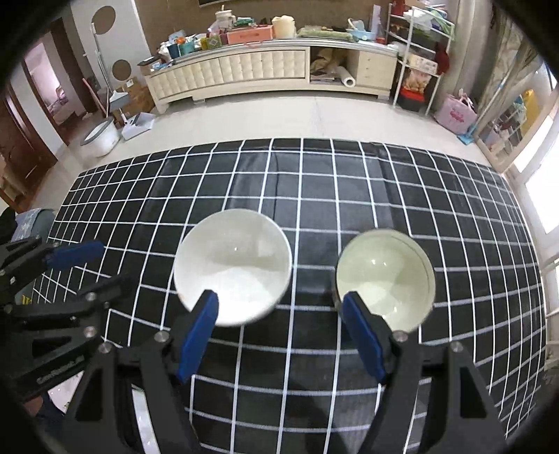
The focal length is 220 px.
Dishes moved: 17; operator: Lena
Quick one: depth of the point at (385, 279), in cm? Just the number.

21.6

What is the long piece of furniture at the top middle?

A white cabinet

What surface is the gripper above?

It is above a table covered with a black cloth that has a white grid pattern.

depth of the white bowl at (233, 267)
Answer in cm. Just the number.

23.2

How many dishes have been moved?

17 dishes

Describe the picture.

A gripper with blue-tipped fingers is held over a black and white grid cloth with two pale round dishes on it, in a room with a cluttered white cabinet at the back.

